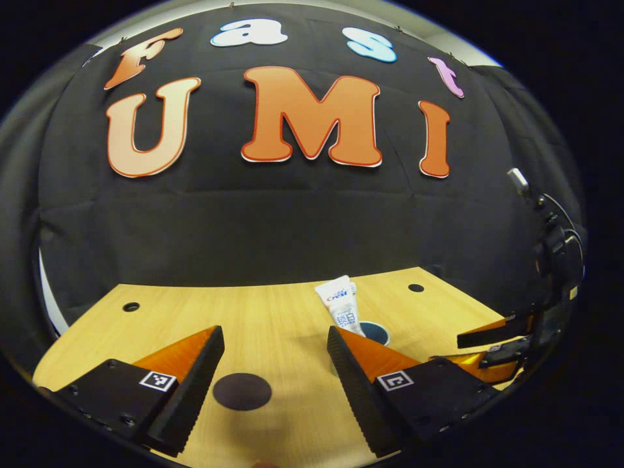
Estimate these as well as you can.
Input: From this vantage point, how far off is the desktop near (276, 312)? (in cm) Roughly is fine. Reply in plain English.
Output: In this image, the depth of the desktop near (276, 312) is roughly 51cm.
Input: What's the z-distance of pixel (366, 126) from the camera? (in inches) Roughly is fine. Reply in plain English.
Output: The range from the camera to pixel (366, 126) is 20in.
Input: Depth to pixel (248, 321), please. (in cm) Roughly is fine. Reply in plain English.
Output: Pixel (248, 321) is at a depth of 46cm.
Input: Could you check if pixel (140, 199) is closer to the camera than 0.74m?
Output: Yep.
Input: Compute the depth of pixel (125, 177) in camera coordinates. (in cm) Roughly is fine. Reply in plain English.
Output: The distance between the lens and pixel (125, 177) is 41cm.
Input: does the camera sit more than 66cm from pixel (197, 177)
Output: Nope.
